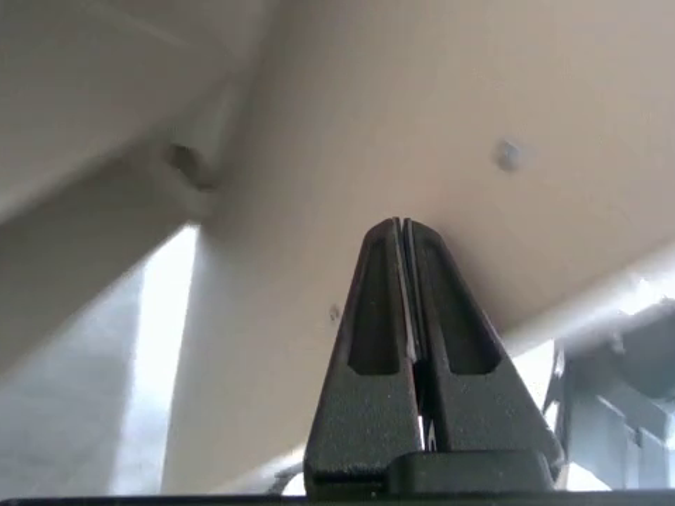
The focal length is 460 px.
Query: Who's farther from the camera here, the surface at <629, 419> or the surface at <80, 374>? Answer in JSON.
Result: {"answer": "surface at <80, 374>"}
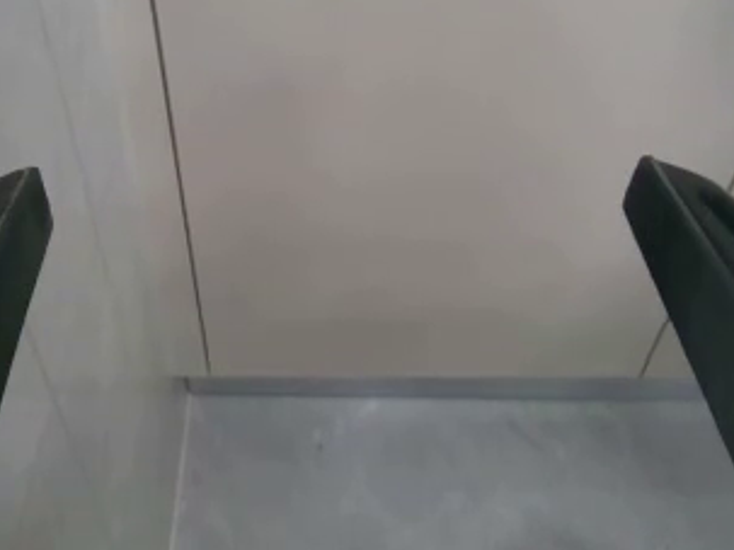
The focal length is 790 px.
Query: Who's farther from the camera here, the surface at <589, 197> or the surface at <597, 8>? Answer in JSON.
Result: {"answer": "surface at <589, 197>"}
